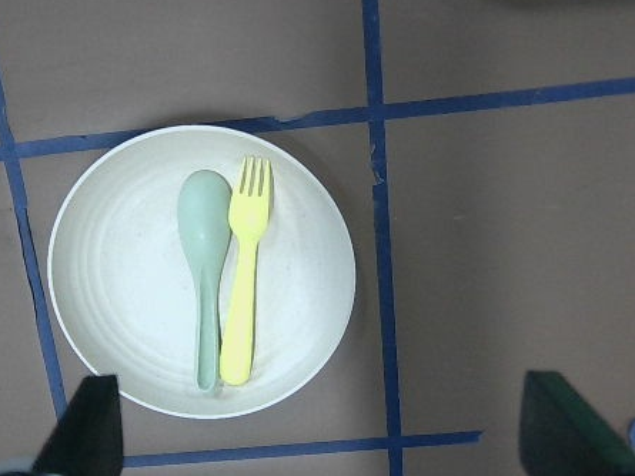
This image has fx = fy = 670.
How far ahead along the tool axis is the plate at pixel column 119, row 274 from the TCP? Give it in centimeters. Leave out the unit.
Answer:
29.1
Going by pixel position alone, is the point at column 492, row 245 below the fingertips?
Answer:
No.
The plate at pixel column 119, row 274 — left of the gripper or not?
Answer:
Yes.
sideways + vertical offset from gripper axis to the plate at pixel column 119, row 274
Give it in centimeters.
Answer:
left by 12.2, down by 5.4
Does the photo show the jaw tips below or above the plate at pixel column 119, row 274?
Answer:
Below.
